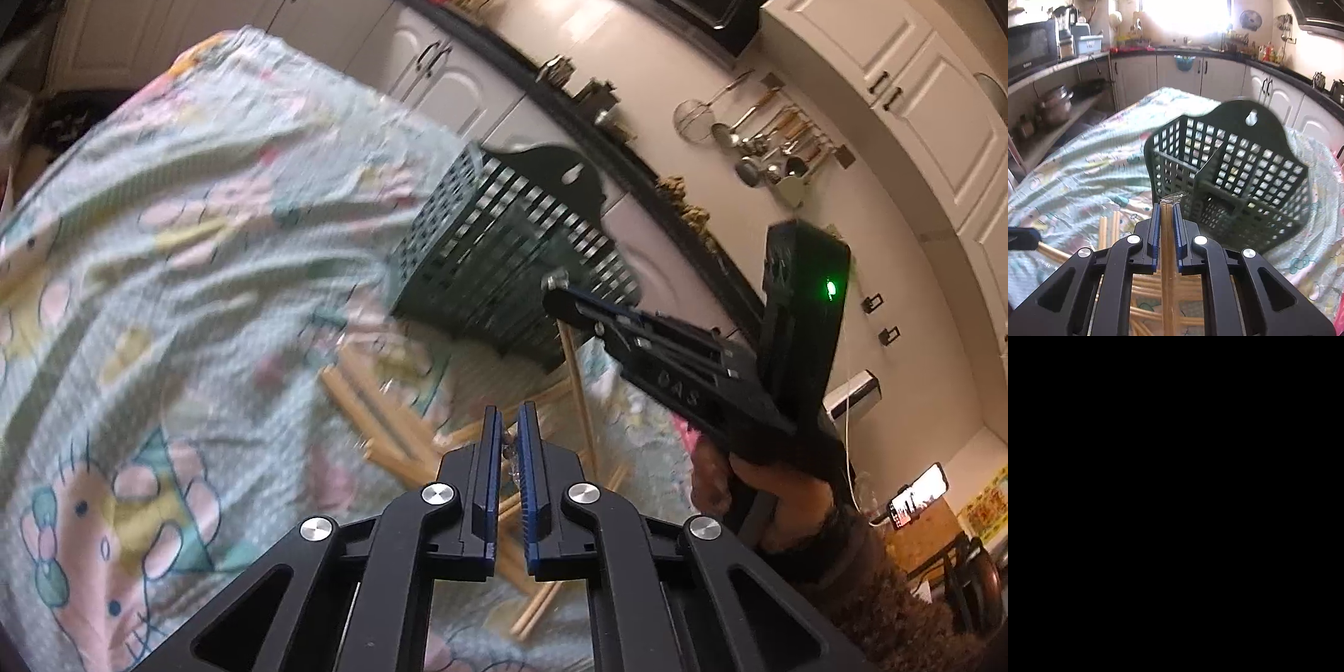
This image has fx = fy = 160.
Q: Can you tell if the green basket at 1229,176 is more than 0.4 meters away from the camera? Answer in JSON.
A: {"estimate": false}
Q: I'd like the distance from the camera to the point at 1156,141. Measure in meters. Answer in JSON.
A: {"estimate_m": 0.178}
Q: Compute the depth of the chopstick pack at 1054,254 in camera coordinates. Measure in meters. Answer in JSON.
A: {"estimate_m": 0.114}
